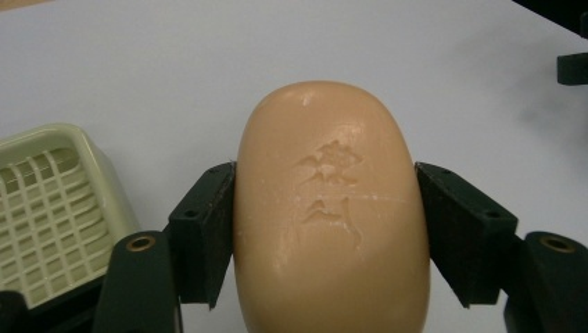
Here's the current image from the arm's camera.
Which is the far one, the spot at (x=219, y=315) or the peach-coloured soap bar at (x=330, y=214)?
The spot at (x=219, y=315).
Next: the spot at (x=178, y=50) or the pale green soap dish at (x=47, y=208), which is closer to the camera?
The pale green soap dish at (x=47, y=208).
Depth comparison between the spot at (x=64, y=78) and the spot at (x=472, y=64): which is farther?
The spot at (x=472, y=64).
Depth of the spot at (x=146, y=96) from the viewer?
Roughly 0.238 m.
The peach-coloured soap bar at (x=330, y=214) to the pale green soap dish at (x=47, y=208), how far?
Roughly 0.172 m.
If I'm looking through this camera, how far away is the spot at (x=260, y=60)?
Roughly 0.273 m.
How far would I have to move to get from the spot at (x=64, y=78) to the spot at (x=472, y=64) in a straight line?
Roughly 0.369 m.
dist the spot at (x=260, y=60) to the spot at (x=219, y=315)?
Roughly 0.209 m.
